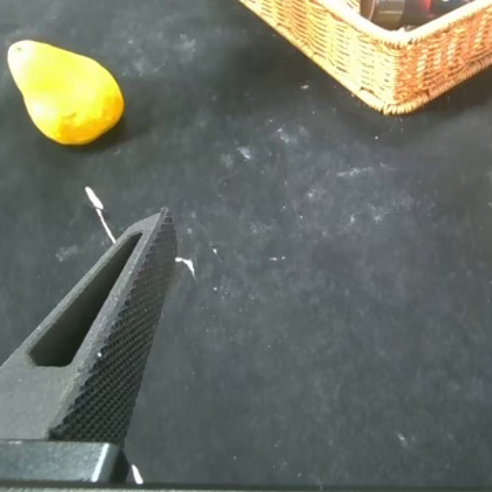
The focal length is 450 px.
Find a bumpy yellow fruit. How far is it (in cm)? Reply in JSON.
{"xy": [74, 97], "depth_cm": 34.3}
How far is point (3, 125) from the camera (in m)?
0.402
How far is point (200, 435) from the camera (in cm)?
23.8
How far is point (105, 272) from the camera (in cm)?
9.8
